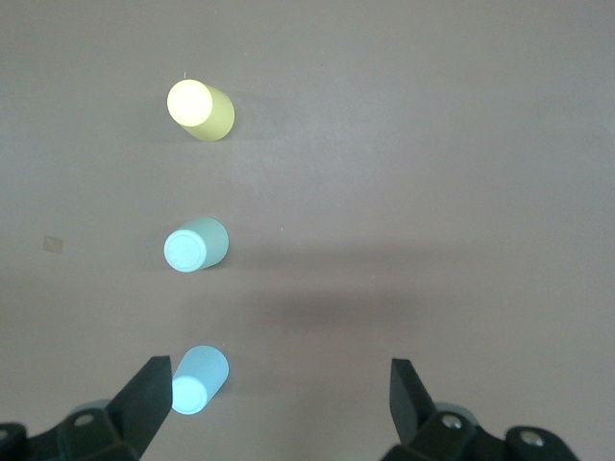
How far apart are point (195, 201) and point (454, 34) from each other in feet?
1.446

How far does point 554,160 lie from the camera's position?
53.5cm

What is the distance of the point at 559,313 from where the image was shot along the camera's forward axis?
1.846 feet

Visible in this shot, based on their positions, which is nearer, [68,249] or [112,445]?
[112,445]

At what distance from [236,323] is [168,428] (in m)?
0.217

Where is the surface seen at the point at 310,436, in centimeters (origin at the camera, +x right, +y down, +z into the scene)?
(0.1, 33.1, 59.8)

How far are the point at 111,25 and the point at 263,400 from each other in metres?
0.607

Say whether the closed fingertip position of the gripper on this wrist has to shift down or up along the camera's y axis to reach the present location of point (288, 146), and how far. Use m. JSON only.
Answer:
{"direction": "up", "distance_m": 0.184}

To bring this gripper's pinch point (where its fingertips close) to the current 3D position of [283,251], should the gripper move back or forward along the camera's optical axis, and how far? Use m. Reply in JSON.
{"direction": "forward", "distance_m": 0.398}

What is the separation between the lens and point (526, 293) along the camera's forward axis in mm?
560

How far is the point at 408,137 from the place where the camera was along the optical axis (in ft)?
1.759

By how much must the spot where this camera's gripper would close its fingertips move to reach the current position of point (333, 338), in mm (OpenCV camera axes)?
(48, 106, 413)

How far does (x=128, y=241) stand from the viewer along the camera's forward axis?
0.566m

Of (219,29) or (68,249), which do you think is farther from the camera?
(68,249)

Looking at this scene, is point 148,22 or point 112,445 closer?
point 112,445

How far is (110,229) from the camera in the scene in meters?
0.564

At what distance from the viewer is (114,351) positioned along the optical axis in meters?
0.588

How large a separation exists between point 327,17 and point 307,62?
67mm

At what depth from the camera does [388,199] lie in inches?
21.57

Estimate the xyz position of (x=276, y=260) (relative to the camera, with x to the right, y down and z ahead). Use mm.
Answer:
(-51, 44, 564)

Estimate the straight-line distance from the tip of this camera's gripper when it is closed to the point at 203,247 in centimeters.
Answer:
34.2

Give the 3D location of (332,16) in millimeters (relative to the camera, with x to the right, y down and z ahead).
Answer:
(32, -302, 518)

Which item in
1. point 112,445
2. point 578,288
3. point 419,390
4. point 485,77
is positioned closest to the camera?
point 112,445

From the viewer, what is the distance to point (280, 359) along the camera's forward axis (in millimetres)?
583

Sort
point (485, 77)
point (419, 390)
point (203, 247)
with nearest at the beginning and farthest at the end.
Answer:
point (419, 390) < point (203, 247) < point (485, 77)

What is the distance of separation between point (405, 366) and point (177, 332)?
0.517 m

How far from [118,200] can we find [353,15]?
434 millimetres
